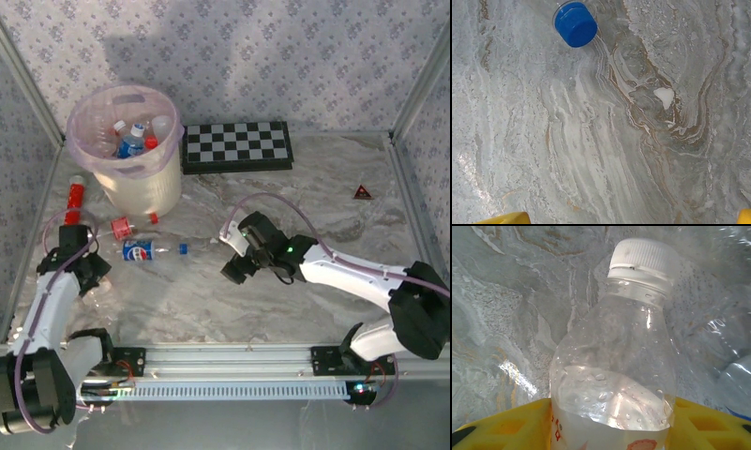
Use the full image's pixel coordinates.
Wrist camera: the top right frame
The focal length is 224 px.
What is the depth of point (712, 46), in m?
0.230
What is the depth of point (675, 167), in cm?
19.8
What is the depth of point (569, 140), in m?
0.193
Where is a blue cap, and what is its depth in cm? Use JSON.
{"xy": [575, 24], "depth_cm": 17.0}
